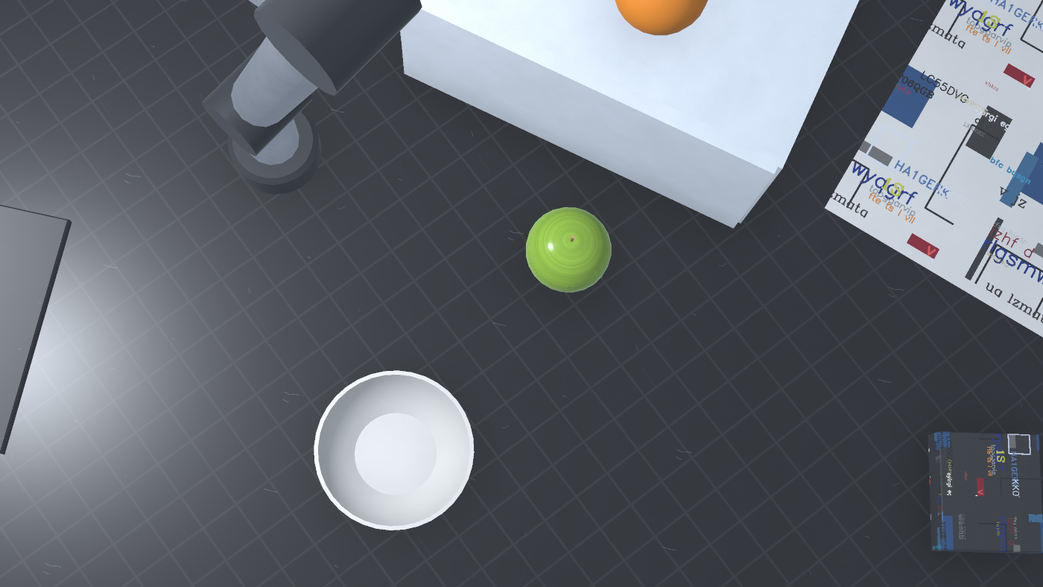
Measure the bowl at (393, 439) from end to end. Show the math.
Actual size ≈ 11.7 cm
Endpoints: (393, 371), (393, 530)
Size in pixels = 530 - 371 = 159 px
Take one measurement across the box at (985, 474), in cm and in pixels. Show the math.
Actual size ≈ 8.9 cm
Endpoints: (985, 433), (985, 552)
Size in pixels = 552 - 433 = 119 px
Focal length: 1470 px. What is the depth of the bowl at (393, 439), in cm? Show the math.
Distance = focal length · actual size / size in pixels = 1470 · 11.7 / 159 = 108.2 cm
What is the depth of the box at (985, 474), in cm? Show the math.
Distance = focal length · actual size / size in pixels = 1470 · 8.9 / 119 = 109.9 cm
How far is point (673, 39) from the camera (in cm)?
103.2
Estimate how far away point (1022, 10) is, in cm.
121.2
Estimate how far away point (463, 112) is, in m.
1.171
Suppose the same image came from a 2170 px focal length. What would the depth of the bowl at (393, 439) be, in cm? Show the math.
Distance = focal length · actual size / size in pixels = 2170 · 11.7 / 159 = 159.7 cm
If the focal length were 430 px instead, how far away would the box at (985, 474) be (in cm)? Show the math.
Distance = focal length · actual size / size in pixels = 430 · 8.9 / 119 = 32.2 cm
